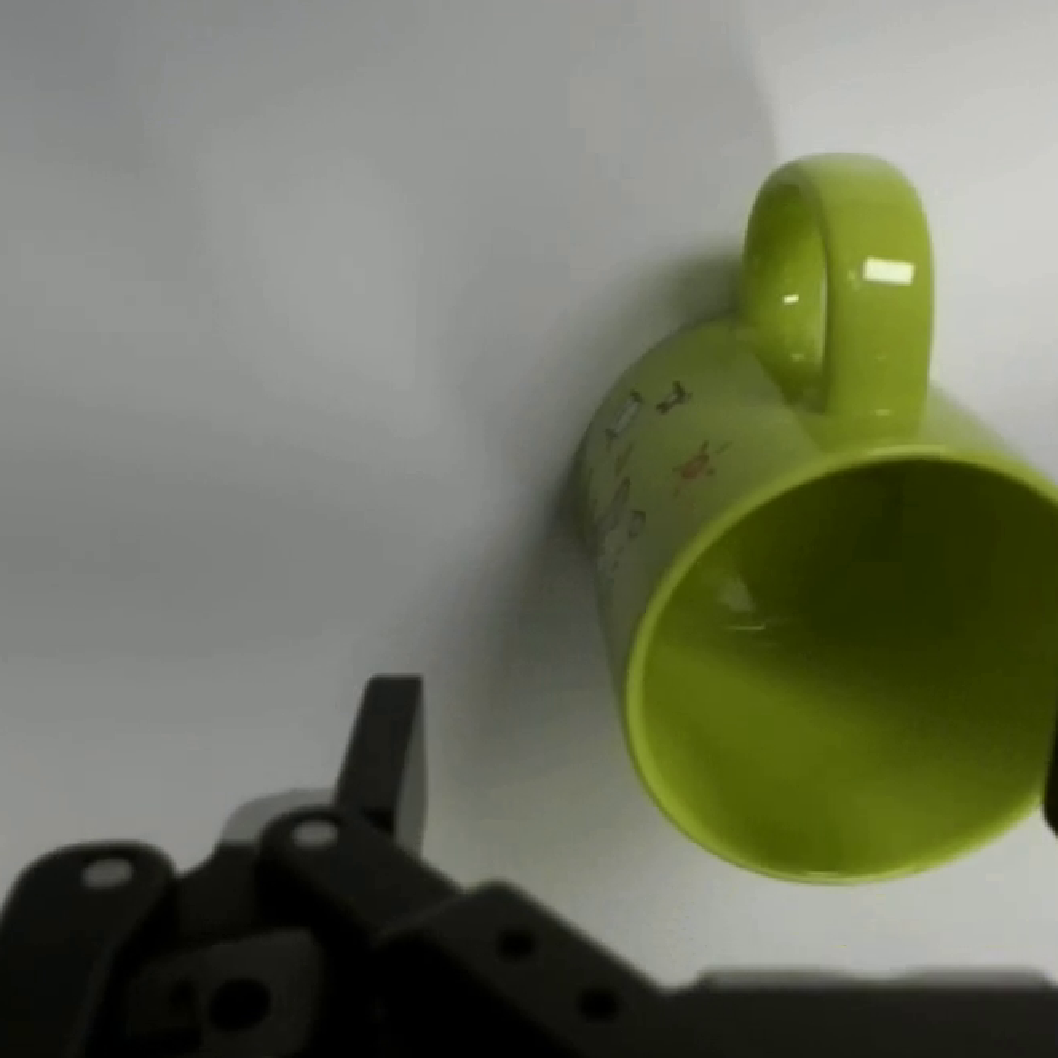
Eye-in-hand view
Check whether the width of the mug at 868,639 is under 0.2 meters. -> Yes.
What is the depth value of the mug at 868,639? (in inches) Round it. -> ~10 inches.
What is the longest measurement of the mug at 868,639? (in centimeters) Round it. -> ~12 centimeters.
